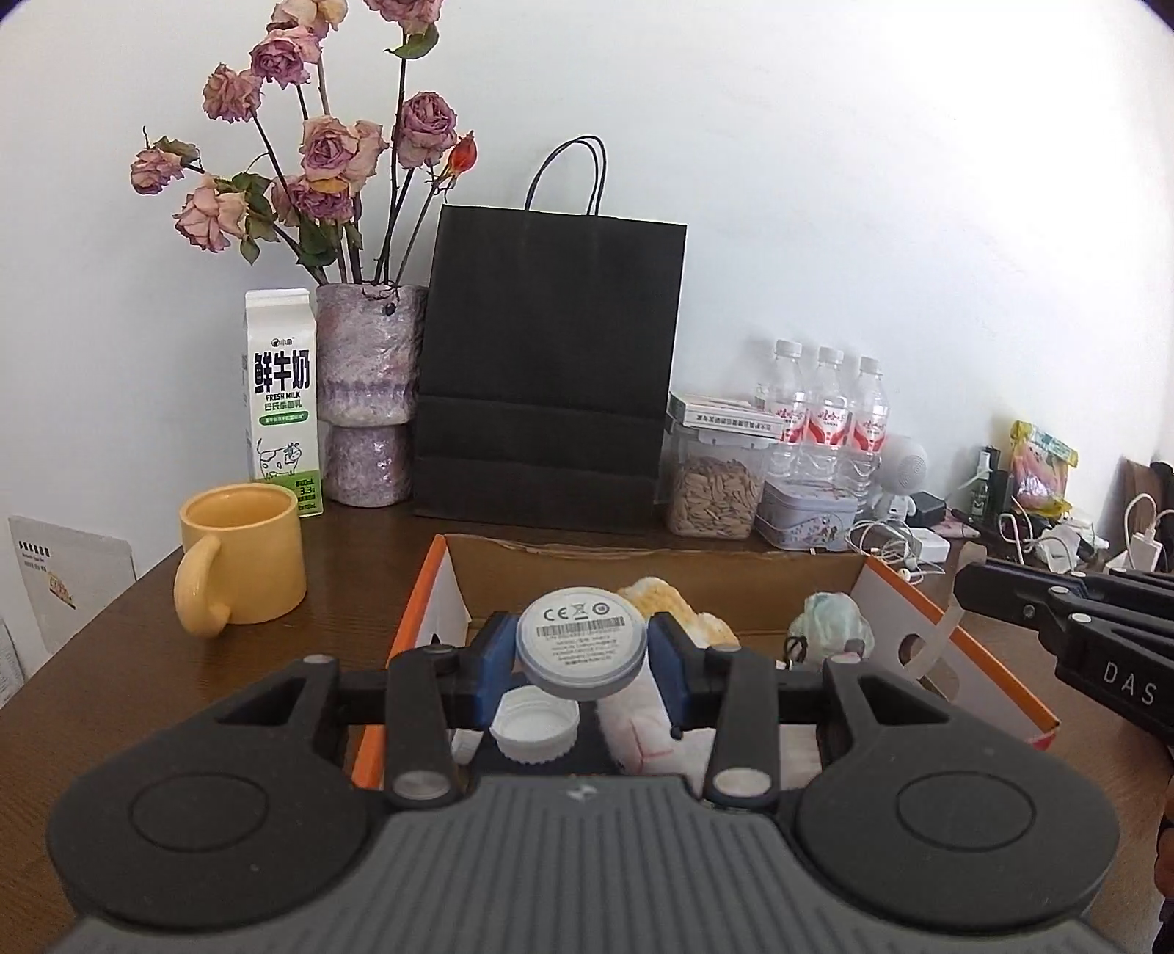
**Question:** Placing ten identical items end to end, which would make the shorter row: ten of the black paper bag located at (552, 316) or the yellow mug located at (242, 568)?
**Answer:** the yellow mug

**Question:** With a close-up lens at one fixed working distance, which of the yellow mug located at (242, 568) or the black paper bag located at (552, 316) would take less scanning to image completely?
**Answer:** the yellow mug

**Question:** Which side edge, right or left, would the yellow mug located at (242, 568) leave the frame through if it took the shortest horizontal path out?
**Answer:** left

